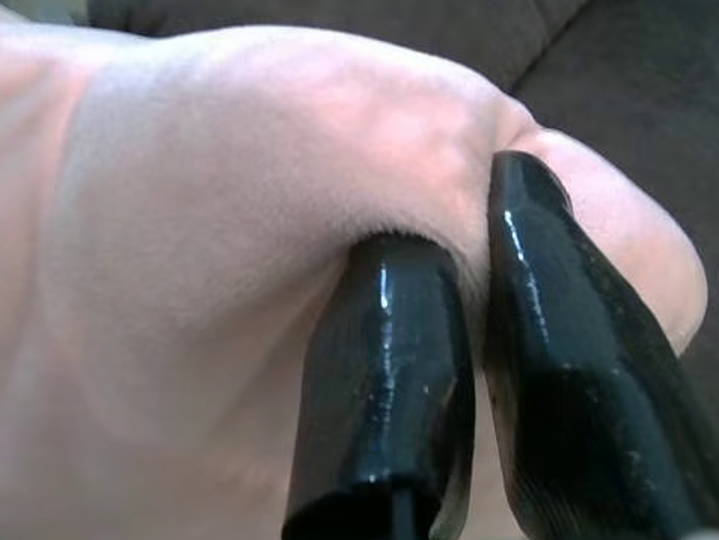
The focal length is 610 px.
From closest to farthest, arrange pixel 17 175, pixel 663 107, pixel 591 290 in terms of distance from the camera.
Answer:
pixel 591 290 → pixel 17 175 → pixel 663 107

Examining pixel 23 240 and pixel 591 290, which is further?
pixel 23 240

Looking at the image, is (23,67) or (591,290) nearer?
(591,290)

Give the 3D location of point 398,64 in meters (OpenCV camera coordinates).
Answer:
(0.005, -0.029, 0.083)

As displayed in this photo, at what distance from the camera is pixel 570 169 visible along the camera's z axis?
100mm

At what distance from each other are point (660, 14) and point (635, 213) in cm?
53.1

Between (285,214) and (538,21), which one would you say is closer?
(285,214)

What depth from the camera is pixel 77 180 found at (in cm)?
9.1

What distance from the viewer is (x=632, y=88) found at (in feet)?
1.51

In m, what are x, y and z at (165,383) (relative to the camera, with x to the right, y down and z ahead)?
(-0.028, 0.016, 0.089)

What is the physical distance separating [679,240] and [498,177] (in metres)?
0.05

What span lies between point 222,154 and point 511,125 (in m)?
0.05

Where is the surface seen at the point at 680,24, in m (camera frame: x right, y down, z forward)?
(0.287, -0.219, 0.510)

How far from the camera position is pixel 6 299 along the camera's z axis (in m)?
0.10

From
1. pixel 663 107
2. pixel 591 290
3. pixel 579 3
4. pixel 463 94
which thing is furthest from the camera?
pixel 579 3

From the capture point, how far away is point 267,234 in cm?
7.4

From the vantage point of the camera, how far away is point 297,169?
0.07 metres

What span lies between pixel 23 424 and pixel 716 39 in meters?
0.58

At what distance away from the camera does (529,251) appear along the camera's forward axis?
6.6 cm

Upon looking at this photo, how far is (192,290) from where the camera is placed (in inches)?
3.12

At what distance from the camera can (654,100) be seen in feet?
1.47
